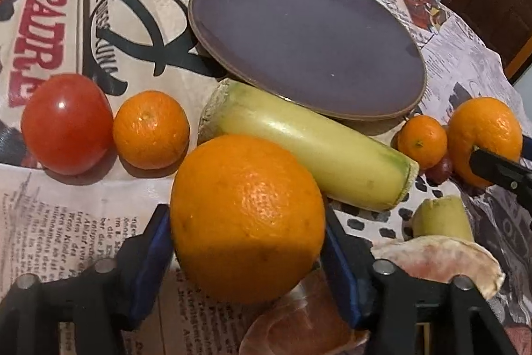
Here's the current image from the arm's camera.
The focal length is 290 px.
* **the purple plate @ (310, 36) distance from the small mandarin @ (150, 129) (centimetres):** 15
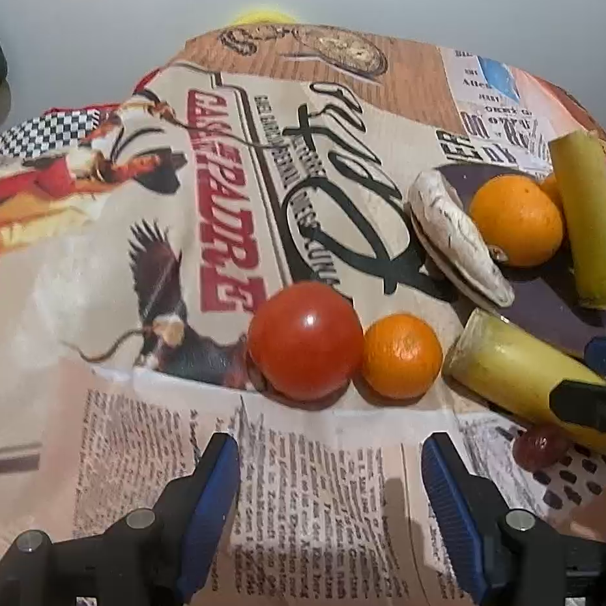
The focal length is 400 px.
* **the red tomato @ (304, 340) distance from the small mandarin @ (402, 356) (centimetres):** 4
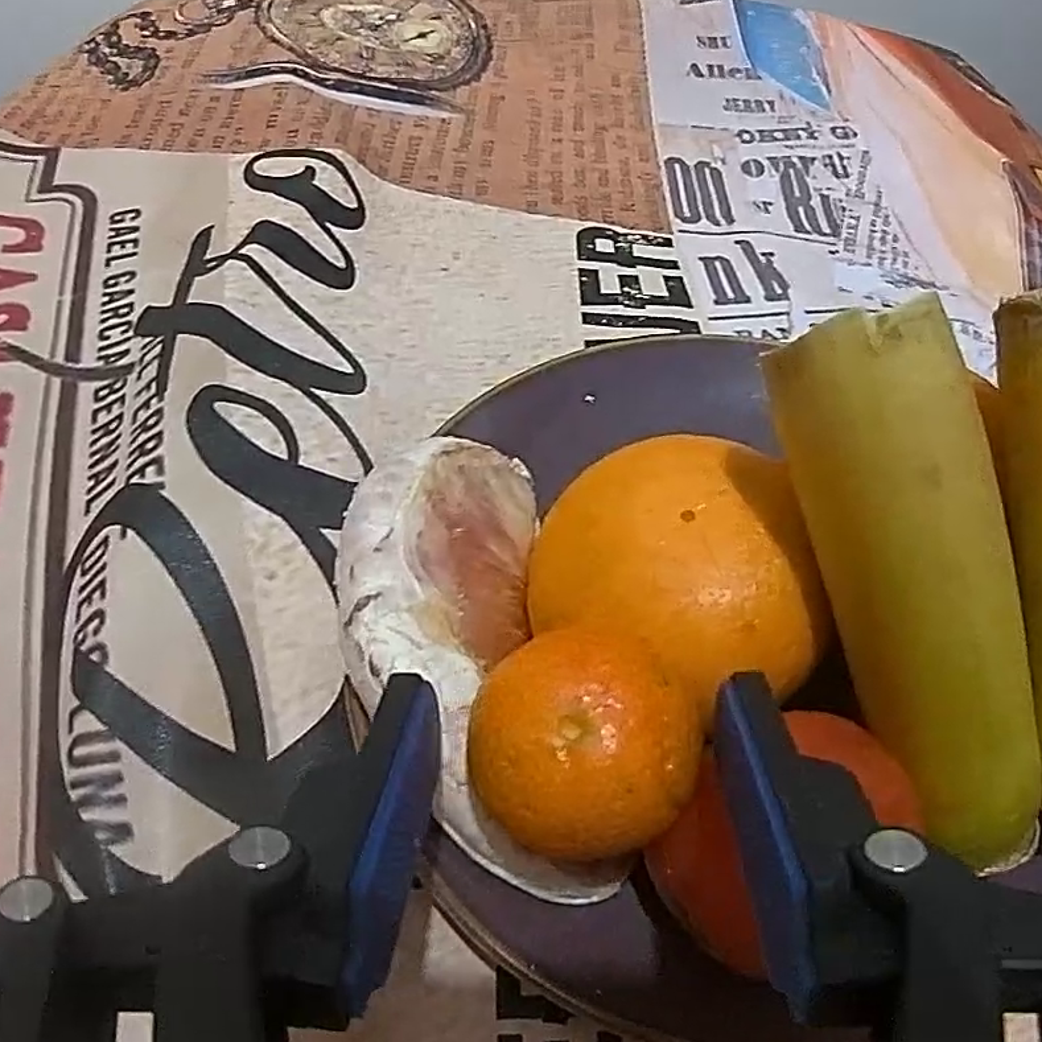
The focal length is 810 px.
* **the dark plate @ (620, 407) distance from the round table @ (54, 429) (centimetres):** 17
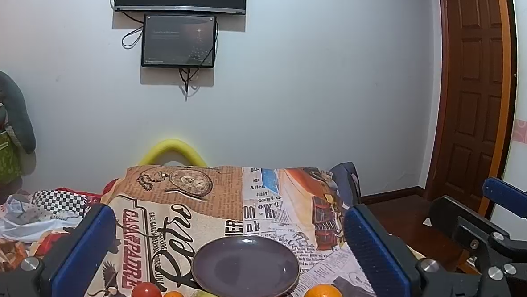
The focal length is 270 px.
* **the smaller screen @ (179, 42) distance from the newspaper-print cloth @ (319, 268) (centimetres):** 126
